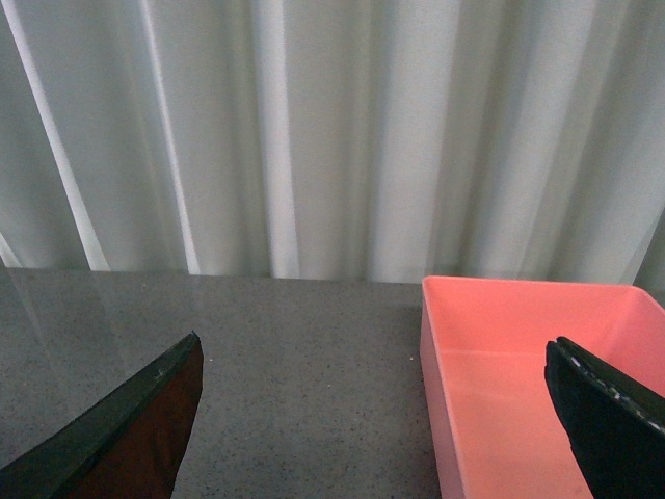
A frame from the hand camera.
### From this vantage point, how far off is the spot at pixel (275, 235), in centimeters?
Close to 63.0 cm.

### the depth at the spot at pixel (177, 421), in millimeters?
86 mm, roughly.

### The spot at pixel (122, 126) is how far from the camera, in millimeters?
Depth: 579 mm.

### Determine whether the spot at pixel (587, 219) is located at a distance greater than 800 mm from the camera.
Nope.

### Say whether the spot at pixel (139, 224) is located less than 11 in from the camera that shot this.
Nope.

